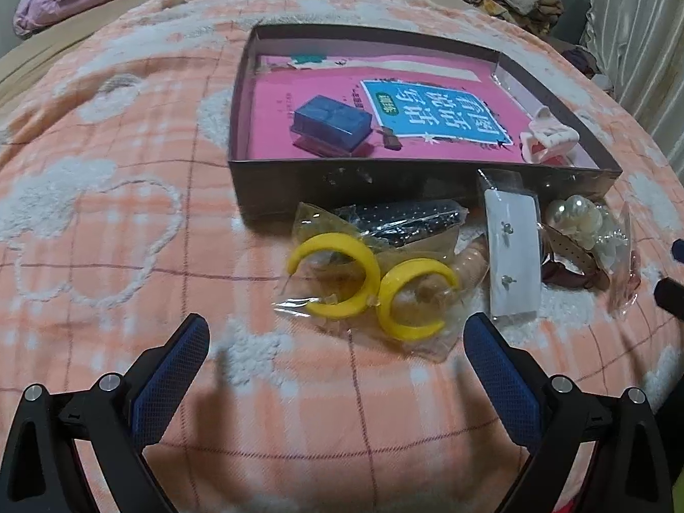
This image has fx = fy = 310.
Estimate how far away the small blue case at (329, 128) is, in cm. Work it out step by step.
True span ≈ 4.5 cm
Endpoints: (294, 115), (364, 141)
Span in pixels = √((364 - 294)² + (141 - 115)²) = 75 px
Depth = focal length · true span / span in pixels = 310 · 4.5 / 75 = 18.6 cm
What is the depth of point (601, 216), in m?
0.156
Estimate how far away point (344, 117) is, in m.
0.180
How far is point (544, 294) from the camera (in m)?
0.155
